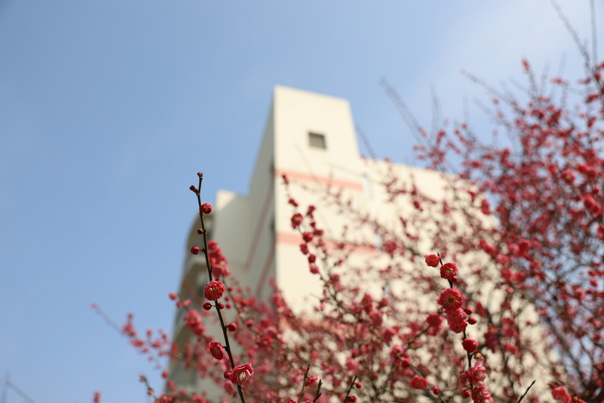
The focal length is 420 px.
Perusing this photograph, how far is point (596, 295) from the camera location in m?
3.95

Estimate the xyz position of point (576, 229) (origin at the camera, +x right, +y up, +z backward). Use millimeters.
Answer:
(4156, -424, -6418)

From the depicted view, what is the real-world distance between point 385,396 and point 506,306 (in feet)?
7.74

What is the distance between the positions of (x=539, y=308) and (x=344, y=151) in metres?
8.68

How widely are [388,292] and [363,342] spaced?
543 centimetres

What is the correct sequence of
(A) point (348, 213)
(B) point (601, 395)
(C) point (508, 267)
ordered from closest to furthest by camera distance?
1. (B) point (601, 395)
2. (C) point (508, 267)
3. (A) point (348, 213)

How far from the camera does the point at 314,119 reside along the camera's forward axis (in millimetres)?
14227

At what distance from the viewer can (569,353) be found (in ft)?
16.9

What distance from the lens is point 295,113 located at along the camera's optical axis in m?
14.2

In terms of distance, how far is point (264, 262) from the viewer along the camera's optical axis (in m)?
12.0

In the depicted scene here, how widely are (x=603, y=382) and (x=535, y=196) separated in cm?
379

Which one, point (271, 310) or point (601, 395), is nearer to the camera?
point (601, 395)

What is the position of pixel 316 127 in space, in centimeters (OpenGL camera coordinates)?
(48, 245, -1402)

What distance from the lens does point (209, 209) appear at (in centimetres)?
177

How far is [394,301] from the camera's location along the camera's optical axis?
8.80 meters

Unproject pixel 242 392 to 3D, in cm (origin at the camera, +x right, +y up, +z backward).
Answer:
(-24, -77, -171)

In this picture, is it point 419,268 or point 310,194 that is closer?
point 419,268

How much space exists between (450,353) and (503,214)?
2.38 meters

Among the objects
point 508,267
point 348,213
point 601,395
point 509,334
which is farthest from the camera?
point 348,213

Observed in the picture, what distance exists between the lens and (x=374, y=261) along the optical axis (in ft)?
37.0

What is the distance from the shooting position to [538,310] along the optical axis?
5078 millimetres

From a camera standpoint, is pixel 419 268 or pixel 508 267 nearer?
pixel 508 267

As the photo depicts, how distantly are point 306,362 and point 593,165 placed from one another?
4.51m
